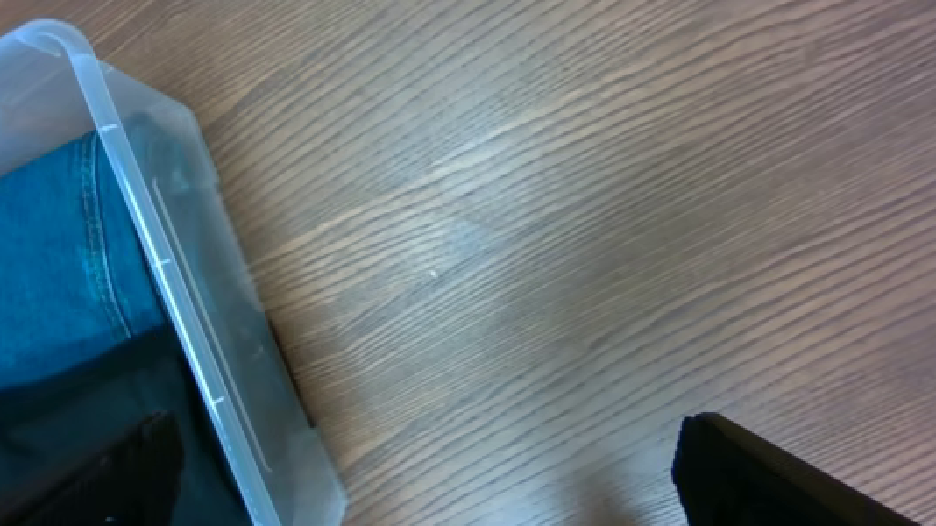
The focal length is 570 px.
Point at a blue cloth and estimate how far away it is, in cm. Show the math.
Pixel: (44, 290)
Opposite edges: (0, 178), (74, 366)
Span in pixels = sqrt((74 - 0)^2 + (366 - 178)^2) = 202 px
Real span ≈ 14.0 cm
Distance from the camera = focal length * real span / span in pixels = 570 * 14.0 / 202 = 39.5 cm
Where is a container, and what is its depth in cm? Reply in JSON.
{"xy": [30, 92], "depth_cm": 36.3}
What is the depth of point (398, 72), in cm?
42.1
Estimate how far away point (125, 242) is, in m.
0.37
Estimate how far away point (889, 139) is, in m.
0.37
